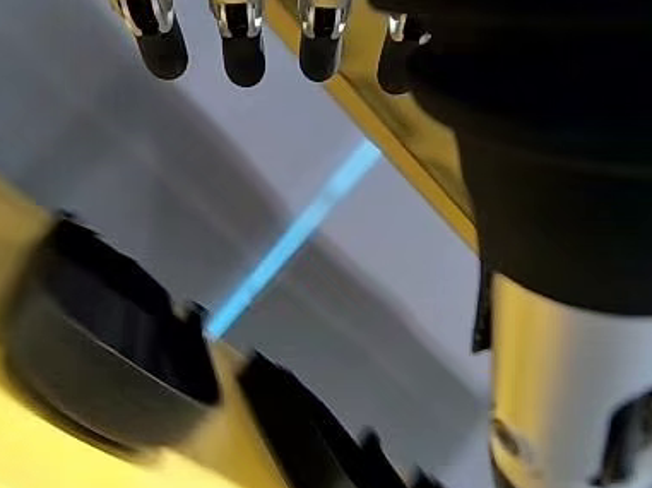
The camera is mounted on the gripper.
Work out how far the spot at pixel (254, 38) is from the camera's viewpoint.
approximately 7.5 inches

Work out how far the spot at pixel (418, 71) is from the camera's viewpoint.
approximately 2.6 inches

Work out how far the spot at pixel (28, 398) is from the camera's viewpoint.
approximately 9.3 inches

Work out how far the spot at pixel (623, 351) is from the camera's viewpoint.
approximately 2.7 inches

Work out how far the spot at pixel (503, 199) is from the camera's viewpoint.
approximately 2.6 inches

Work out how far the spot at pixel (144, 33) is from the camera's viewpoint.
approximately 6.2 inches

